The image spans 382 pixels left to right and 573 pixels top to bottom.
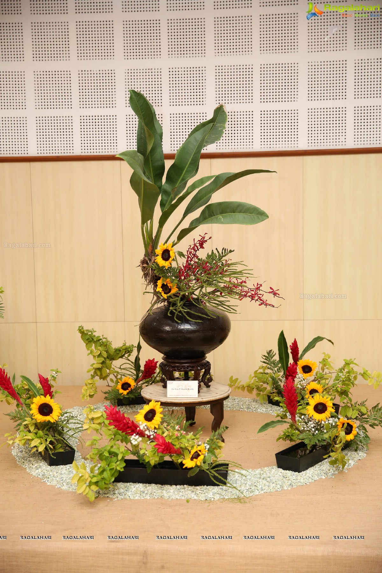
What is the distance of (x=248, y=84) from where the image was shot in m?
3.20

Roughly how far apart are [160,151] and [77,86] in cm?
147

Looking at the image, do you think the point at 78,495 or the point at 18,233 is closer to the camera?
the point at 78,495

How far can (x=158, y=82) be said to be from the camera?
10.6 ft

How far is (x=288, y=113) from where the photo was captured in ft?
10.5

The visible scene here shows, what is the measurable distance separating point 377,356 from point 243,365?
0.98 m

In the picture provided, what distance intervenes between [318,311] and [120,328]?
145 centimetres

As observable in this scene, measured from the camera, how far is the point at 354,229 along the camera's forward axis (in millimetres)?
3254

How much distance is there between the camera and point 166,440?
1563mm

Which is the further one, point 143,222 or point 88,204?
point 88,204

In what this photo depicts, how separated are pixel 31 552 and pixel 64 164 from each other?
2641mm

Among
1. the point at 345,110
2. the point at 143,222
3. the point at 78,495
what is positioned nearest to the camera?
the point at 78,495

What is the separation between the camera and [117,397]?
261 centimetres

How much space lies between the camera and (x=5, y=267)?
10.9 ft

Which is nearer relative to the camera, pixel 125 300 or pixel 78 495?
pixel 78 495

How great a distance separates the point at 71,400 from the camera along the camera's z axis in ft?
9.30

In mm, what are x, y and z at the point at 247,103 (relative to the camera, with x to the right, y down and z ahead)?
(398, -1299, 3219)

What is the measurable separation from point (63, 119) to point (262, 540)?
298 centimetres

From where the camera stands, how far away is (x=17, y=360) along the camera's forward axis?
3408 millimetres

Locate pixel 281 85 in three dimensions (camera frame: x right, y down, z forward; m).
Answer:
(0.64, -1.42, 3.20)

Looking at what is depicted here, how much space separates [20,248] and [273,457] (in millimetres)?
2368

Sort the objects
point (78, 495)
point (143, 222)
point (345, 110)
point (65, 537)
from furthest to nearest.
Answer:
point (345, 110)
point (143, 222)
point (78, 495)
point (65, 537)

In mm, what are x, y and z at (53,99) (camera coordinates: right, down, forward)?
(-983, -1336, 3250)
